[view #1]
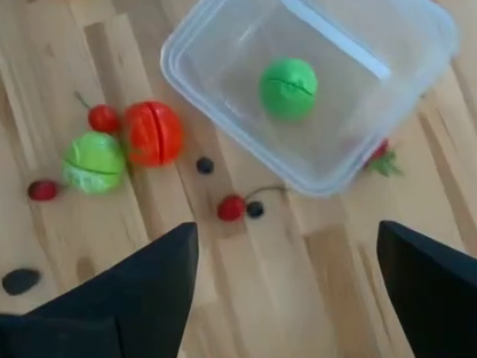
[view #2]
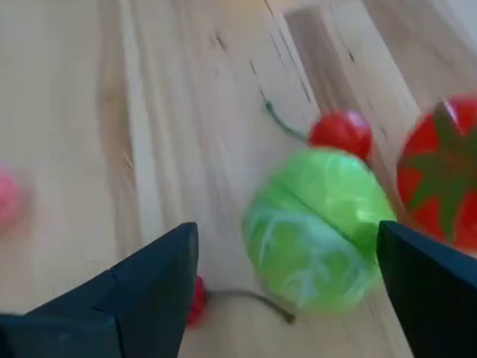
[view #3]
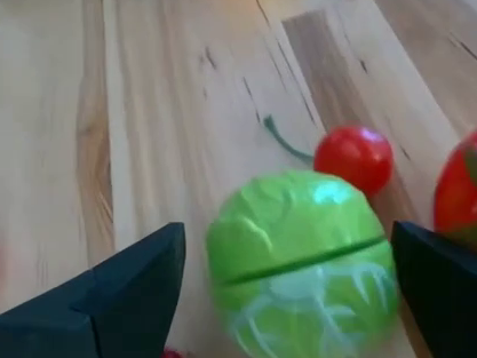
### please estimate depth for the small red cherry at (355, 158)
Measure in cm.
The depth is 11.2 centimeters.

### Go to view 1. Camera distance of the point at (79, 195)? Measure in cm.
34.7 centimeters, roughly.

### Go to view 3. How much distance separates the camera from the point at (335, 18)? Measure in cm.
Its depth is about 16.8 centimeters.

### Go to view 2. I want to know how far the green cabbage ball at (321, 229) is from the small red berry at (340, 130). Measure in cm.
They're about 4.8 centimeters apart.

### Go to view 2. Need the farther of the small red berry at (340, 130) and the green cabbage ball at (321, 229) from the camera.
My answer is the small red berry.

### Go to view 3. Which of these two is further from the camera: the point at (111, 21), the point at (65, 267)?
My answer is the point at (111, 21).

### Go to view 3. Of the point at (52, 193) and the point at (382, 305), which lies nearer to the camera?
The point at (382, 305) is closest.

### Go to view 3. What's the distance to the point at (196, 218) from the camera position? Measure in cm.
It's roughly 13.7 centimeters from the lens.

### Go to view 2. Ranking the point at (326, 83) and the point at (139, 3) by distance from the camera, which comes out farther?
Looks like the point at (139, 3).

